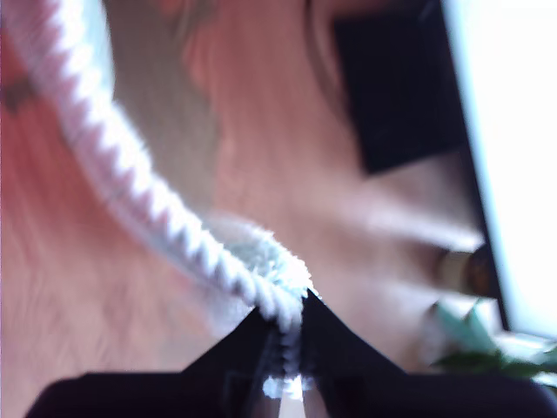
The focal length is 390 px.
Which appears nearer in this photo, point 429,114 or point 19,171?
point 19,171

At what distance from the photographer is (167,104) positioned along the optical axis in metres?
0.37

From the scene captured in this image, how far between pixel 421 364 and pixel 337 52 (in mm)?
395

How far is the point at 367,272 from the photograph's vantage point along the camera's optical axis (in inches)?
18.50

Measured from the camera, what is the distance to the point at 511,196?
0.36 meters

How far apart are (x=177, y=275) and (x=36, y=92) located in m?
0.20

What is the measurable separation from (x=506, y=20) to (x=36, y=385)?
0.49 metres

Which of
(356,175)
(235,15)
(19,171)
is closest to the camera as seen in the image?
(19,171)

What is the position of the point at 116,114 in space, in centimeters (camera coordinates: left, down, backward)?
(15.0, -8.6, -35.3)

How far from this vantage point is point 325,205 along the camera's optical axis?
446mm

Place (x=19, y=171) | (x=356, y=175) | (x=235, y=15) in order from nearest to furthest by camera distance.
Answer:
(x=19, y=171), (x=235, y=15), (x=356, y=175)

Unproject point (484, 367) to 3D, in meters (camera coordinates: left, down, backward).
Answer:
(-0.234, 0.183, -0.464)

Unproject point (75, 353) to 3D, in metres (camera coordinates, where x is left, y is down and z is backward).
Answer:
(0.179, 0.122, -0.338)

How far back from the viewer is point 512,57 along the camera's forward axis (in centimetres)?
32.3

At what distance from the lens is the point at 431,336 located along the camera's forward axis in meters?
0.51

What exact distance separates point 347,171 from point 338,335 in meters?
0.38

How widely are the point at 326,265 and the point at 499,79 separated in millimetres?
245

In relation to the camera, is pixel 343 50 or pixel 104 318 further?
pixel 343 50

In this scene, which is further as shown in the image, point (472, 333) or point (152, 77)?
point (472, 333)

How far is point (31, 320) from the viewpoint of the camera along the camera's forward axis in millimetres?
325

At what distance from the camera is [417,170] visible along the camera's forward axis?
50.4 cm

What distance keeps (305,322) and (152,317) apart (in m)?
0.30

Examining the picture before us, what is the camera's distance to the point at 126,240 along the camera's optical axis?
1.171 feet
